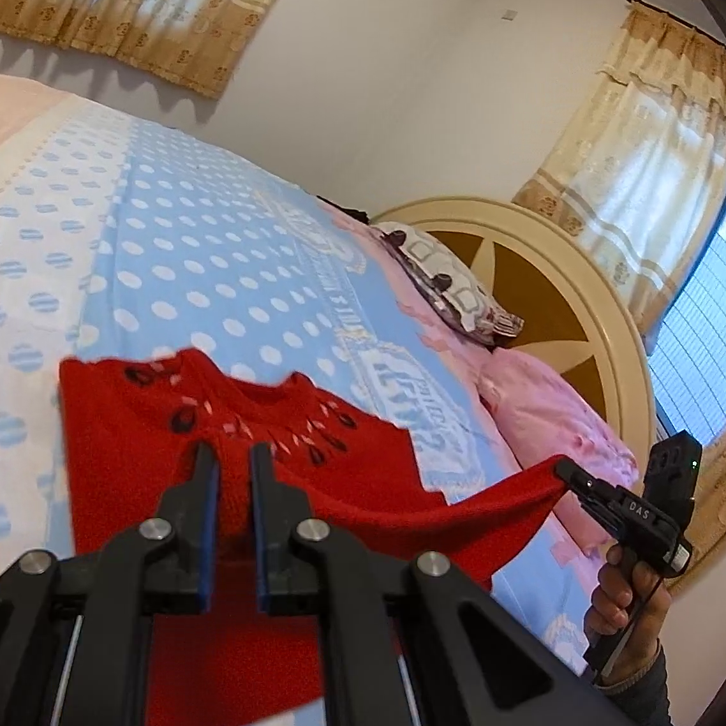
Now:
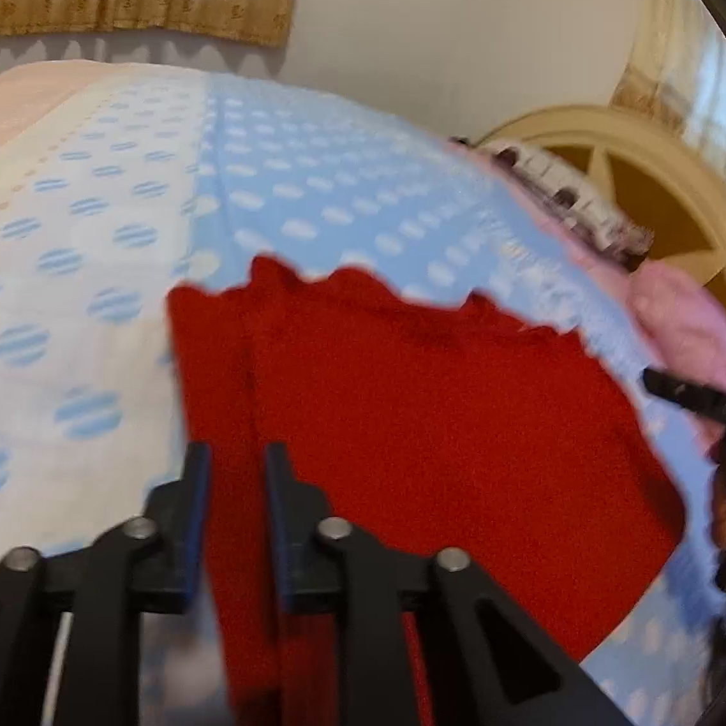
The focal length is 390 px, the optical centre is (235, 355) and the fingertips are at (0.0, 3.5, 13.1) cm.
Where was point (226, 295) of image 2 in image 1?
[100, 364]
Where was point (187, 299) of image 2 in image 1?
[72, 367]
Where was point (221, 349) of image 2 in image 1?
[93, 402]
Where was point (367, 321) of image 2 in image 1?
[200, 395]
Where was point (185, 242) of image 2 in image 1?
[78, 314]
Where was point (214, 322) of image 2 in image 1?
[89, 383]
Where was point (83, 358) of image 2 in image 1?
[4, 392]
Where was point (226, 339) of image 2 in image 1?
[96, 395]
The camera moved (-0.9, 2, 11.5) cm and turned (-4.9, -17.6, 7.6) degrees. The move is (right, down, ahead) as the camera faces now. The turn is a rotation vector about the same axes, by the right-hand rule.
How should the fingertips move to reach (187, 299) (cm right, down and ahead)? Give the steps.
Same point in image 1: (72, 367)
Lens distortion: small
With the camera's turn undone = (72, 367) rotated by (4.9, 17.6, -7.6) degrees = (201, 346)
Disparity in y = 346 - 299 = 47 px
Pixels from centre = 346 - 355 = -9 px
Depth = (focal length * move down - pixels from centre * move ahead) / disparity = (390 * 2 - (-9) * 11.5) / 47 = (780 - (-103.5)) / 47 = 883.5 / 47 = 18.8 cm
Right of the camera = (x - centre x) * depth / focal length = (187 - 235) * 18.8 / 390 = -2.3 cm
Down from the camera = (y - centre y) * depth / focal length = (299 - 355) * 18.8 / 390 = -2.7 cm
From the fingertips = (right, down, depth) - fingertips = (-2.3, -2.7, 18.8) - (0.0, 3.5, 13.1) = (-2.3, -6.2, 5.7) cm
Between the fingers? no
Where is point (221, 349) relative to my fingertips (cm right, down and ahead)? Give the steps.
Same point in image 1: (93, 402)
Lens distortion: too large to triangulate
Estimated depth: about 17.0 cm
Right of the camera = (x - centre x) * depth / focal length = (221 - 235) * 17.0 / 390 = -0.6 cm
Down from the camera = (y - centre y) * depth / focal length = (349 - 355) * 17.0 / 390 = -0.3 cm
From the fingertips = (right, down, depth) - fingertips = (-0.6, -0.3, 17.0) - (0.0, 3.5, 13.1) = (-0.6, -3.8, 3.9) cm
Between the fingers? no
